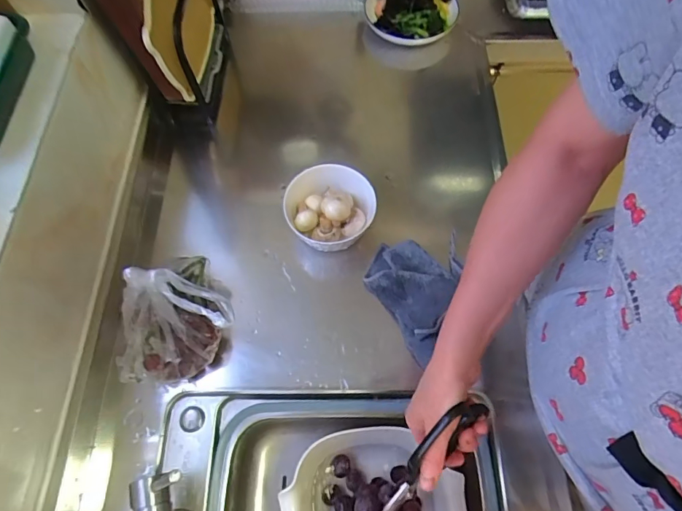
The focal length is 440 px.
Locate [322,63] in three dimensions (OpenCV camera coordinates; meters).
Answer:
(-0.042, -0.442, 1.010)

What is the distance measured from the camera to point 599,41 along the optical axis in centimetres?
30.2

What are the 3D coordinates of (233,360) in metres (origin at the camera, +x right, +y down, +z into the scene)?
(-0.145, 0.141, 0.594)

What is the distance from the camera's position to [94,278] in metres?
0.587

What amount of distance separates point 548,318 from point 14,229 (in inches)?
21.74

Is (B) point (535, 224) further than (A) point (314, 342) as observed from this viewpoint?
No

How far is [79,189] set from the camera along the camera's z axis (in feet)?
1.825

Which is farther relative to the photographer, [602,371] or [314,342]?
[314,342]

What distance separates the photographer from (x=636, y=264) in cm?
26.9

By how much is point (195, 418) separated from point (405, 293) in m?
0.319

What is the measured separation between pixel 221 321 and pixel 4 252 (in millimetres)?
223

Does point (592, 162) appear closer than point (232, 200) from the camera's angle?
Yes

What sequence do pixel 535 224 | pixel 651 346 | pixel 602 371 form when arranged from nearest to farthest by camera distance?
pixel 651 346 → pixel 602 371 → pixel 535 224

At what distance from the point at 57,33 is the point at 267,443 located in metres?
0.605

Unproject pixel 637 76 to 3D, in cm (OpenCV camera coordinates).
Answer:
(19.1, -11.5, 28.0)

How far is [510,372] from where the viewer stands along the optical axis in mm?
621

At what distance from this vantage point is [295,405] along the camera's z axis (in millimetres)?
579

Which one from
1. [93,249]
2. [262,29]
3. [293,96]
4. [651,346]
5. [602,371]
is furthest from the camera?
[293,96]

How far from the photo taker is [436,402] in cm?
42.8

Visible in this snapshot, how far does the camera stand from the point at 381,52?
856 mm

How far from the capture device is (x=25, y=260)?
1.536ft

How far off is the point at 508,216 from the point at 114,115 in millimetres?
556

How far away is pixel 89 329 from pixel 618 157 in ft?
2.060
